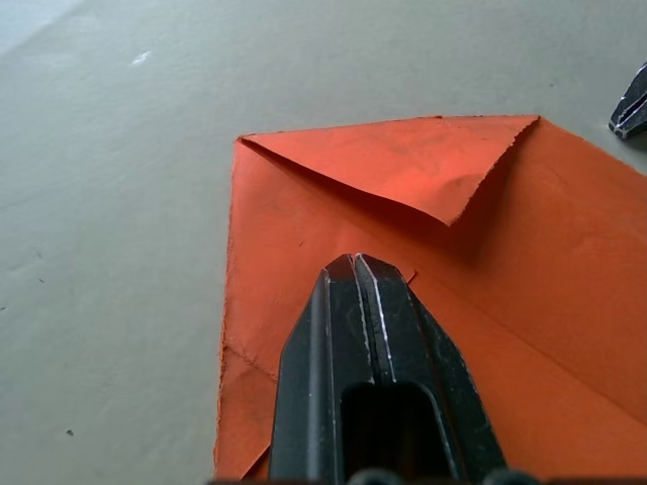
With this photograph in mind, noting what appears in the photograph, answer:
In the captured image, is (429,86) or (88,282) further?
(429,86)

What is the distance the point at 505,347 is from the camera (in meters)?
0.096

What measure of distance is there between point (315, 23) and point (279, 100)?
0.055 metres

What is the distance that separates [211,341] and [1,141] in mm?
100

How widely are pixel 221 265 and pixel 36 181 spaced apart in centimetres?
6.6

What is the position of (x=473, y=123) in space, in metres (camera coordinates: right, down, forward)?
(0.050, -0.039, 0.132)

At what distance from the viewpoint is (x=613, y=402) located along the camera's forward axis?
9.0cm

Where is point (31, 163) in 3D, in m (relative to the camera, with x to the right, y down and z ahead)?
(-0.090, -0.024, 0.121)

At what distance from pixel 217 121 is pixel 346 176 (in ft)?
0.164

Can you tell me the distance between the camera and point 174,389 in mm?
86

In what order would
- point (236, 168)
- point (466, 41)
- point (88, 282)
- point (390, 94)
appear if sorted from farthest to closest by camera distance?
point (466, 41), point (390, 94), point (236, 168), point (88, 282)

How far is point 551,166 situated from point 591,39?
3.97 inches

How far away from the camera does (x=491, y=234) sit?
4.37 inches

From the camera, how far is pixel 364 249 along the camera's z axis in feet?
0.354

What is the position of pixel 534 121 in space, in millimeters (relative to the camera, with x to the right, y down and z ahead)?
(69, -39, 130)

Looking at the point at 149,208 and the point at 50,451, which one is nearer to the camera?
the point at 50,451

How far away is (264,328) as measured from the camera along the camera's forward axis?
0.309 feet

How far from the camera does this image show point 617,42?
0.583 ft

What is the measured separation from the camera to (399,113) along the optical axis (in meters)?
0.141

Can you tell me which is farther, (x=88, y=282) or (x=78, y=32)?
(x=78, y=32)

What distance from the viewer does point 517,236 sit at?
11.1cm

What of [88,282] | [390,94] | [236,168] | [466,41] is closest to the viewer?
[88,282]

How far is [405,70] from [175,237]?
0.360 ft
